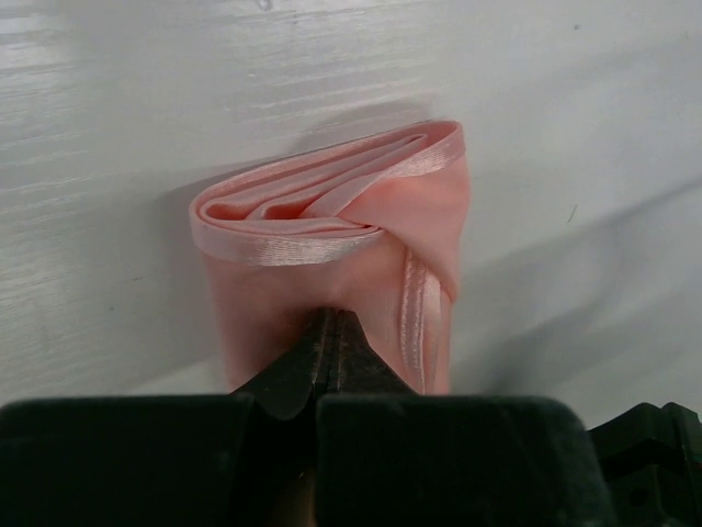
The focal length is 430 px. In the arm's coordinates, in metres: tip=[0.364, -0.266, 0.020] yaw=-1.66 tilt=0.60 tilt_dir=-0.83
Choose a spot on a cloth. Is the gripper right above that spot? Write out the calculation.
Cloth: at (352, 225)
Where the gripper would land: (329, 306)
Offset right in the picture ~ 0.003 m
Offset up in the picture ~ 0.035 m
Picture right, in the arm's axes = (cos(yaw), sin(yaw)) = (cos(-1.66), sin(-1.66)) = (-0.089, -0.996)
Picture up, in the arm's axes = (-sin(yaw), cos(yaw)) = (0.996, -0.089)
Move = offset right * picture right + offset up * picture up = 0.003 * (-0.089, -0.996) + 0.035 * (0.996, -0.089) = (0.035, -0.006) m
Target = tip + move = (0.364, -0.266) + (0.035, -0.006) = (0.399, -0.272) m
Distance to move = sqrt(0.035**2 + (-0.006)**2) = 0.036 m
Lined up (within 0.02 m)? 0.036 >= 0.02, so no
